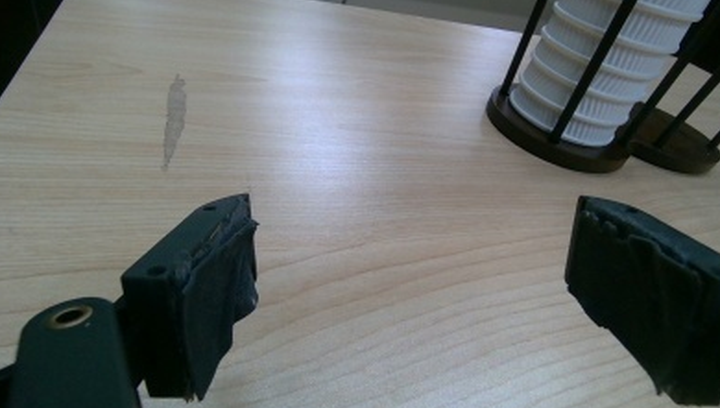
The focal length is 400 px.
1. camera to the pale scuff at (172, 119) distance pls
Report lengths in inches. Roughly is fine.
Around 8in.
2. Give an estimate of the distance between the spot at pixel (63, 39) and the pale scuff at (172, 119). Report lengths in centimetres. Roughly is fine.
It comes to 11cm.
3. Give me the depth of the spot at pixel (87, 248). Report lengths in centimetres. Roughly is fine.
Estimated at 14cm.
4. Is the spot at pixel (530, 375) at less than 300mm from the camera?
Yep.
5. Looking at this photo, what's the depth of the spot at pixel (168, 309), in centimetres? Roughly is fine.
The camera is 7cm from the spot at pixel (168, 309).
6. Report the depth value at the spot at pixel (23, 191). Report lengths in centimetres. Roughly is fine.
The spot at pixel (23, 191) sits about 15cm away.
